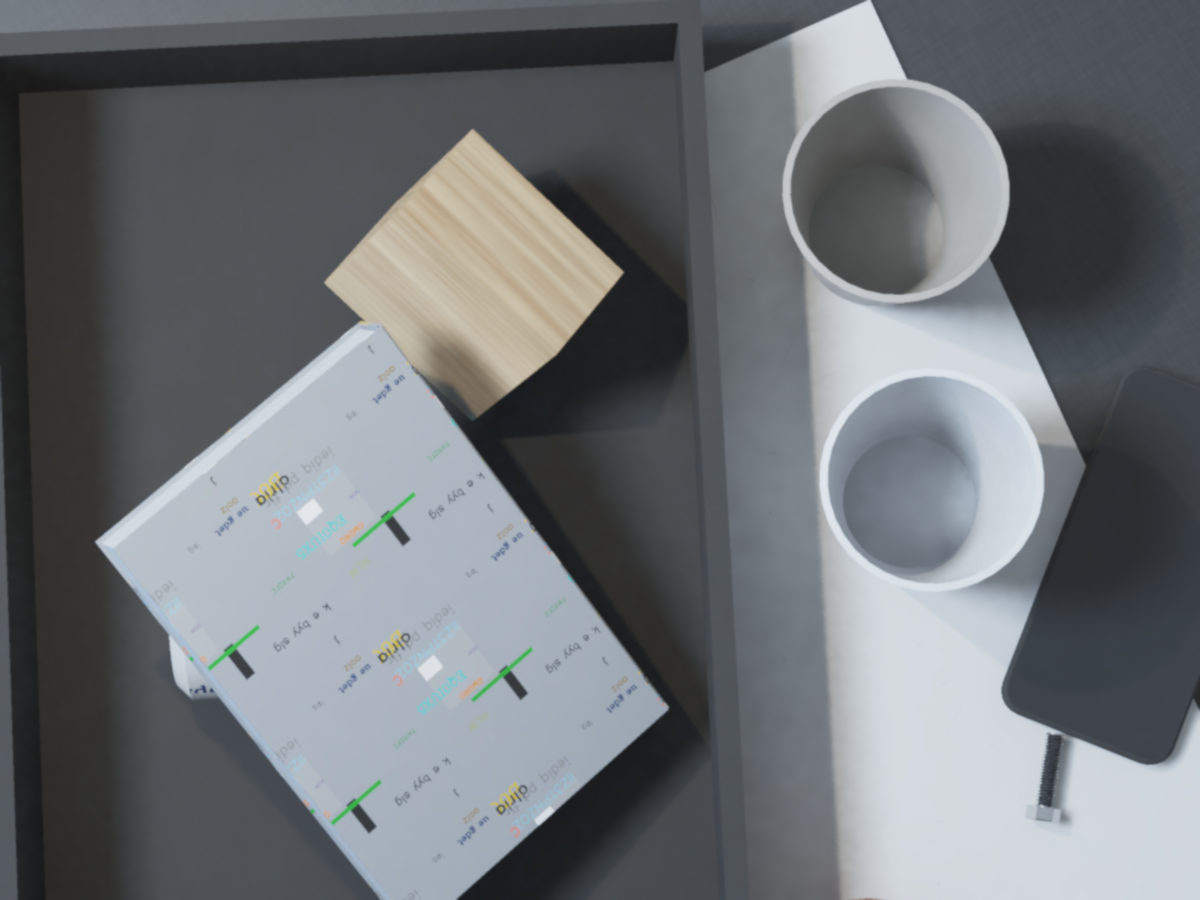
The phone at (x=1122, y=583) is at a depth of 1.5 metres.
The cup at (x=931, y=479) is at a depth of 1.5 metres.
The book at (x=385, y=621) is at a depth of 1.4 metres.
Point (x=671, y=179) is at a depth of 1.5 metres.
